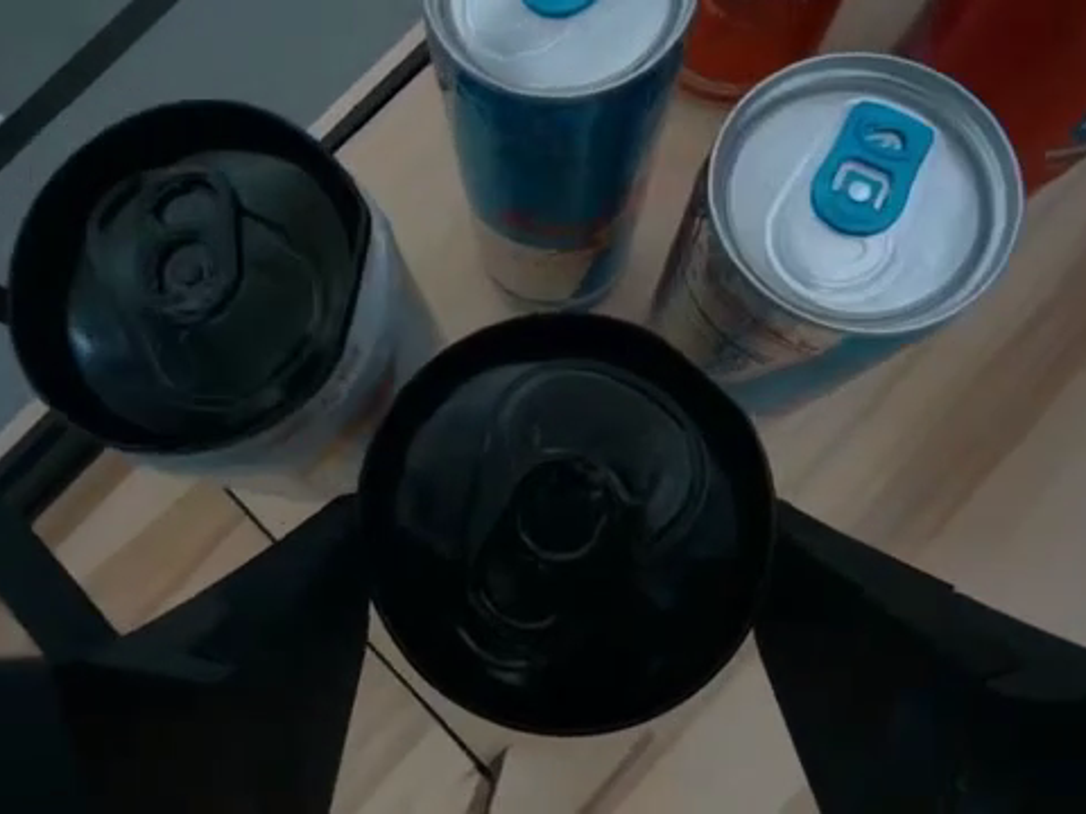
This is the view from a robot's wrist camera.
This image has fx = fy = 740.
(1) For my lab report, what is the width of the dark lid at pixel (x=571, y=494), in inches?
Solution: About 2.1 in
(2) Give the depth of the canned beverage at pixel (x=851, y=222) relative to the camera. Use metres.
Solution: About 0.116 m
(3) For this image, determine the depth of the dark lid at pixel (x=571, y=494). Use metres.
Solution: About 0.088 m
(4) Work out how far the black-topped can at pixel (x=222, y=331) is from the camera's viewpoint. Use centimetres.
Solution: About 10.0 cm
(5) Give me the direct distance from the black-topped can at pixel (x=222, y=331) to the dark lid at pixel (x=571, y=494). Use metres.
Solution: About 0.053 m
